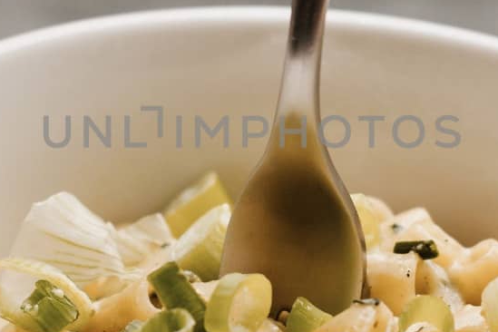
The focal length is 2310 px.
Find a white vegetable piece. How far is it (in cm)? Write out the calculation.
Position in the image: (72, 243)
Edge pixels: (28, 211), (120, 278)
Apparent size = sqrt((120 - 28)**2 + (278 - 211)**2) = 114 px
Physical size ~ 1.9 cm
Distance = focal length * physical size / apparent size = 2310 * 1.9 / 114 = 38.5 cm
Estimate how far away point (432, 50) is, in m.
0.407
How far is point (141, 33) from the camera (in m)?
0.409
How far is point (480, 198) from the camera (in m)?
0.420
